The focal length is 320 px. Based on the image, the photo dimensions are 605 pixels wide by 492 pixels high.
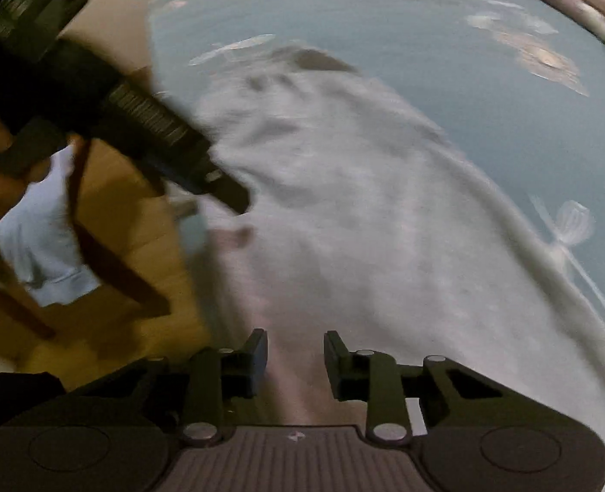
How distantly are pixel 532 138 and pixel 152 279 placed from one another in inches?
33.32

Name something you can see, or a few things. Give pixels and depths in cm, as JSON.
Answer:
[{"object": "crumpled light blue cloth", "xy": [34, 243], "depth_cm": 32.5}]

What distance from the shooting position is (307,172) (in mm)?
255

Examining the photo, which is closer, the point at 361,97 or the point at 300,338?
the point at 300,338

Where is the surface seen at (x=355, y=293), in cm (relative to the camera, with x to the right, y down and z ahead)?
(3.3, 3.0, 20.0)

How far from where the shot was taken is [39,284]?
0.353 metres

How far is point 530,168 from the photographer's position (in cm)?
24.2

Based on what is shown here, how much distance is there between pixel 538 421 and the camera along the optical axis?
48 millimetres

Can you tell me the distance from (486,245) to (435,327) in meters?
0.076

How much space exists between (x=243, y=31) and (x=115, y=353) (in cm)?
77.9

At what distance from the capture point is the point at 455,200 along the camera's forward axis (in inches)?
9.01

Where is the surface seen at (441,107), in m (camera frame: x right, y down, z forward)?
(0.141, -0.141, 0.284)

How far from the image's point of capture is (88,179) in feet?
3.295

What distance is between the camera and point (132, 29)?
1034mm

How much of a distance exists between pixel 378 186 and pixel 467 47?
1.026 ft

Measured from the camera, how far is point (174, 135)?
14.4cm

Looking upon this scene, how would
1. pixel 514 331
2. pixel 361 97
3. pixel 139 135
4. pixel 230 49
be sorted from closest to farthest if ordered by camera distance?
pixel 139 135, pixel 514 331, pixel 361 97, pixel 230 49

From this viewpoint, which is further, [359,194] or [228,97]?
[228,97]
